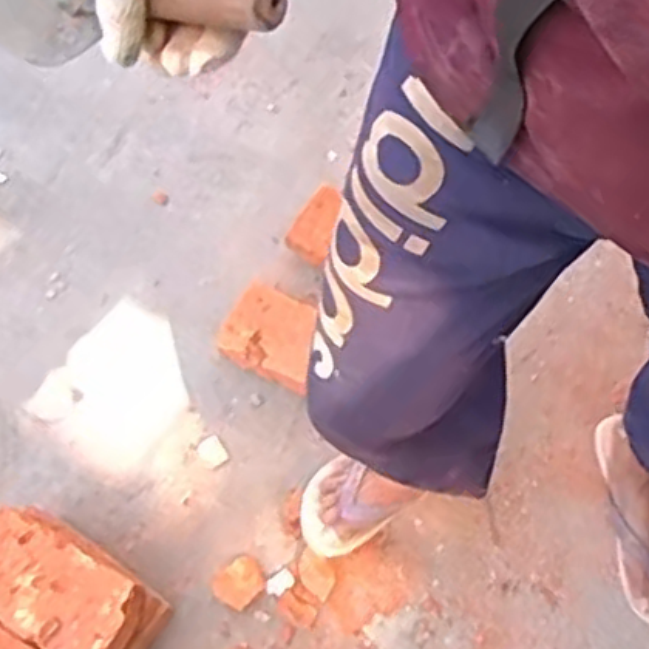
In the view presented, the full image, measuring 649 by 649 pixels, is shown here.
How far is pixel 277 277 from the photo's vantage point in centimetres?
131.7

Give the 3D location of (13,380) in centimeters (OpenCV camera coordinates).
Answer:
(-41.6, 7.5, 131.0)

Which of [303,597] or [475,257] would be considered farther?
[303,597]

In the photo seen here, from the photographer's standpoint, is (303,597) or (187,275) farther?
(187,275)

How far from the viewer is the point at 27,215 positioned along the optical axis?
1419 millimetres

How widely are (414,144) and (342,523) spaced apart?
26.10 inches

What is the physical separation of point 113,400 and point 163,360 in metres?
0.083

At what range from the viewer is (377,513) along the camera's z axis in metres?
1.072

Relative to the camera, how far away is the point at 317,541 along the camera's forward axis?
3.577 ft

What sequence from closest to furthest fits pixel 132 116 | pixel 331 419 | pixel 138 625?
1. pixel 331 419
2. pixel 138 625
3. pixel 132 116

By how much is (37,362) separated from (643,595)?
2.780 ft

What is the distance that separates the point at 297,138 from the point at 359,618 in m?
0.706

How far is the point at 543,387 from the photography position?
1.223 meters

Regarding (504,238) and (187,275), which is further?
(187,275)

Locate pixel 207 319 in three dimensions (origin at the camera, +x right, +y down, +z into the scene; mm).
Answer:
(-158, -8, 1314)

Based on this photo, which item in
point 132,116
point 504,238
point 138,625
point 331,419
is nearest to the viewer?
point 504,238

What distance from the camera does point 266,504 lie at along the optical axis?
1197 millimetres

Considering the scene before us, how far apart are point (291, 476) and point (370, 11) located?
0.753 metres

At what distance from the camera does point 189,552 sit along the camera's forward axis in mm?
1184

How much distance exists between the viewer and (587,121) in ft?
1.242

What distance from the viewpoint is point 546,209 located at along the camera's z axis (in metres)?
0.524

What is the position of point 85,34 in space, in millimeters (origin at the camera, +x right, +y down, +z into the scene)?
(-155, -190, 626)

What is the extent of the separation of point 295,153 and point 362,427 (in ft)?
2.688
